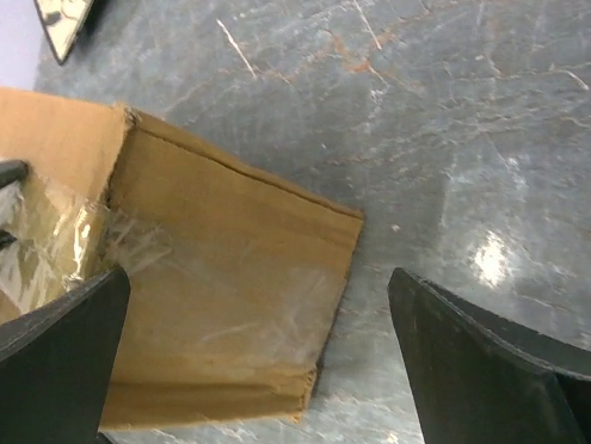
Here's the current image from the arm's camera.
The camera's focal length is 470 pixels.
In camera coordinates, the surface at (207, 148) has a depth of 15.8 cm.
Comparing how far the surface at (583, 42) and the surface at (26, 57) are from the camera, the farther is the surface at (26, 57).
The range from the camera to the surface at (45, 417) is 9.2 cm.
Along the camera's viewing axis, the surface at (19, 347) is 8.3 cm out.
Of the surface at (158, 87) and the surface at (35, 96), the one with the larger depth is the surface at (158, 87).
